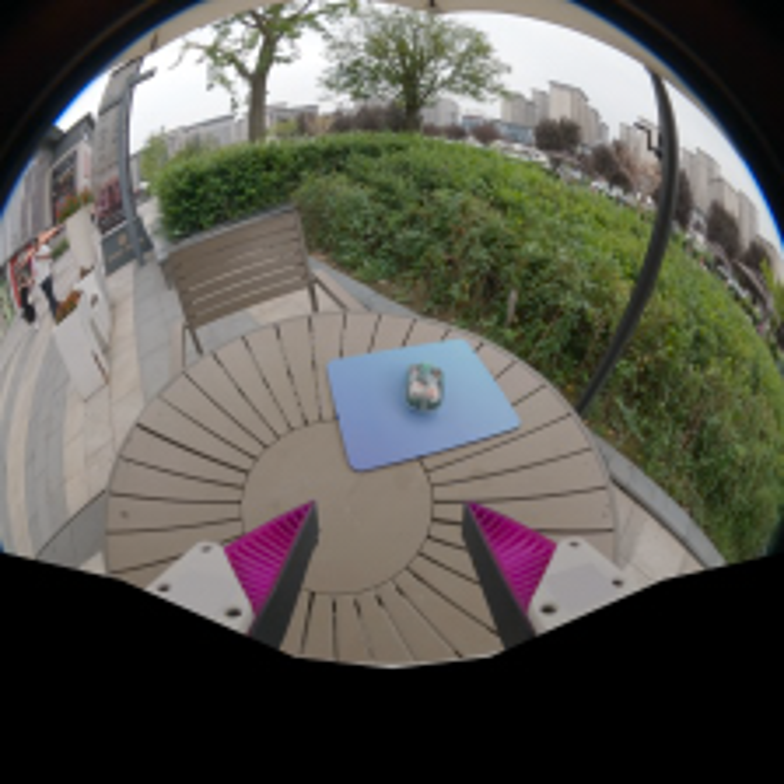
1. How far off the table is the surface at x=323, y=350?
~0.0 cm.
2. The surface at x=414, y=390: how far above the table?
~3.2 cm.
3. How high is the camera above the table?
~35.7 cm.
